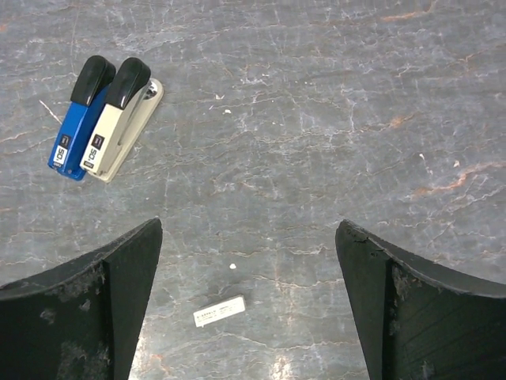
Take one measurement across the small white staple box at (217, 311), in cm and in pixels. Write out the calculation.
Physical size ≈ 5.6 cm
Edge pixels: (195, 320), (243, 302)
Size in pixels = √((243 - 195)² + (320 - 302)²) = 51 px
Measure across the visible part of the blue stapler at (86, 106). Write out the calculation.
Physical size ≈ 14.8 cm
Edge pixels: (64, 175), (103, 57)
Size in pixels = √((103 - 64)² + (175 - 57)²) = 124 px
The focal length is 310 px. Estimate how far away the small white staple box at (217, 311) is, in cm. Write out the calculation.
Distance from the camera = focal length · physical size / size in pixels = 310 · 5.6 / 51 = 34.0 cm
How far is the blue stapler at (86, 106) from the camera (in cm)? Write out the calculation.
Distance from the camera = focal length · physical size / size in pixels = 310 · 14.8 / 124 = 37.0 cm
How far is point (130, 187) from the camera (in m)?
0.393
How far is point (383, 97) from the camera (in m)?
0.432
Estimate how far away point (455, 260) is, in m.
0.382
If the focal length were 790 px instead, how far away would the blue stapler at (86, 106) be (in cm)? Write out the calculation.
Distance from the camera = focal length · physical size / size in pixels = 790 · 14.8 / 124 = 94.3 cm
